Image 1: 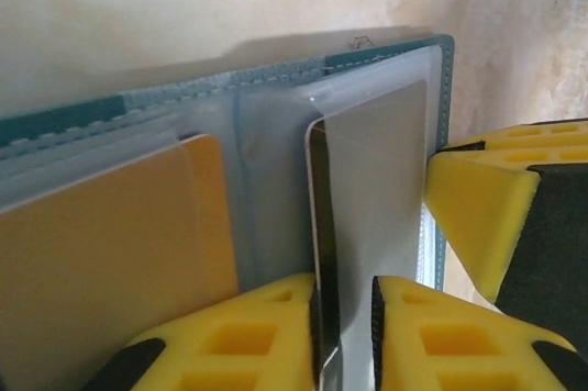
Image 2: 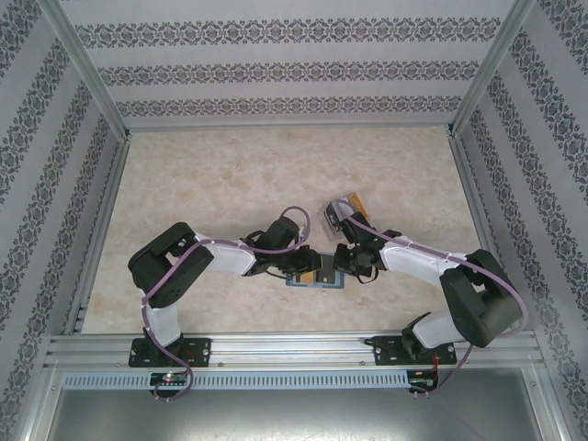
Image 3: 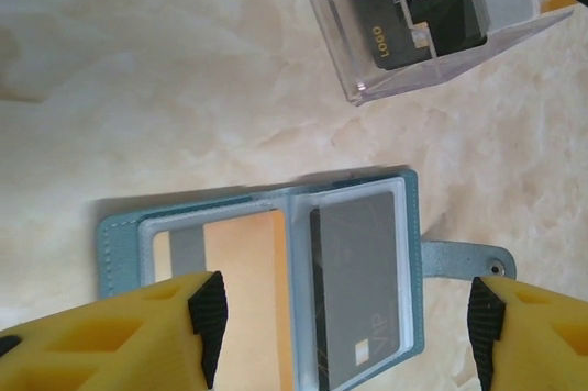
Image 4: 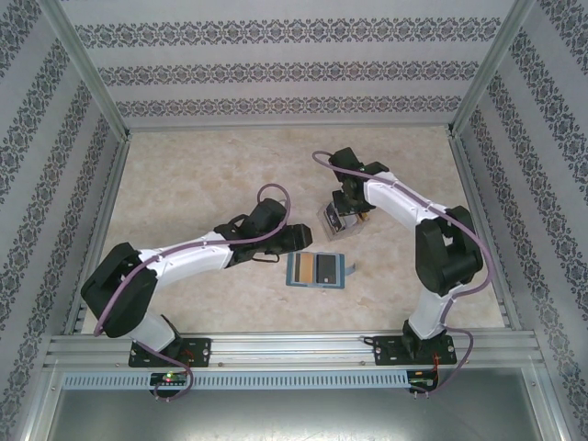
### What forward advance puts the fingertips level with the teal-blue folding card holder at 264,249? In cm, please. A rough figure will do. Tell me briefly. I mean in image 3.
Roughly 7 cm.

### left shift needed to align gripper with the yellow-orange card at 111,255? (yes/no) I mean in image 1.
Yes

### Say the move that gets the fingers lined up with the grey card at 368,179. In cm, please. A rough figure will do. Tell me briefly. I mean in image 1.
Approximately 0 cm to the right and 2 cm up.

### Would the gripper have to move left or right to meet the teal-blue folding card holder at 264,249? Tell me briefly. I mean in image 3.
I'd say left.

